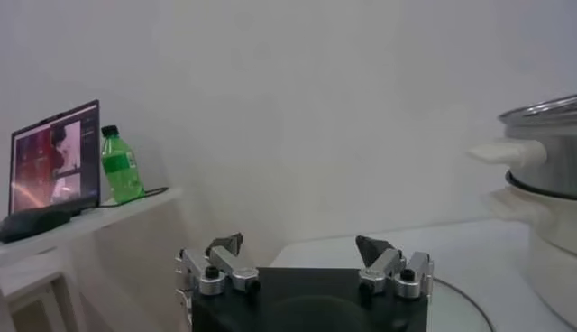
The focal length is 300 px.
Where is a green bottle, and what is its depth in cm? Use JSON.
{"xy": [120, 166], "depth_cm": 62.4}
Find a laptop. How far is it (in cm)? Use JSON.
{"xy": [54, 157], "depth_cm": 77.0}
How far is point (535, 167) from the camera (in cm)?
28.1
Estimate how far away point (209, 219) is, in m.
0.829
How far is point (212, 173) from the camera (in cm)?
79.9
